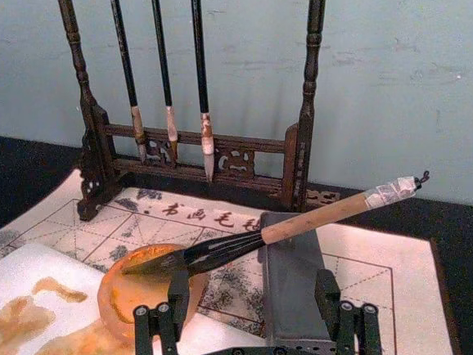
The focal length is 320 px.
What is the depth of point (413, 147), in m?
0.396
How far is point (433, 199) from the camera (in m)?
0.419
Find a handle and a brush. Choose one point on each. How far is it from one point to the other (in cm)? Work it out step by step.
Handle: pixel (402, 188), depth ≈ 20.9 cm
Brush: pixel (209, 255), depth ≈ 26.7 cm
Offset in the image plane ≈ 14.2 cm
Depth offset = 26.7 − 20.9 = 5.8 cm
Total distance = √(offset in the image plane² + depth offset²) = √(14.2² + 5.8²) = 15.3 cm
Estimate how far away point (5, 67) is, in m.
0.569
